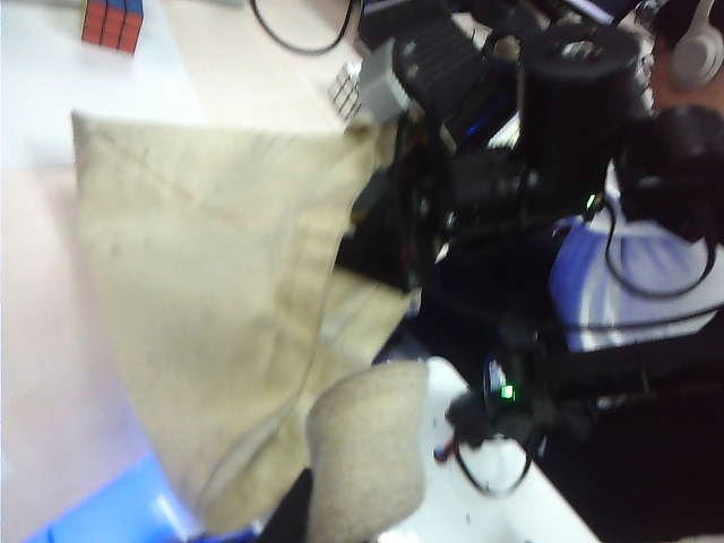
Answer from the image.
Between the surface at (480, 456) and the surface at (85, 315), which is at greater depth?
The surface at (480, 456).

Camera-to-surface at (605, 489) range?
95.9 cm.

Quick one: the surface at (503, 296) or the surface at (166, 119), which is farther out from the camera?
The surface at (503, 296).

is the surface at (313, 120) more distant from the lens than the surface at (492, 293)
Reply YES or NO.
NO.

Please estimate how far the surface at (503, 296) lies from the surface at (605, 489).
40.7 cm.

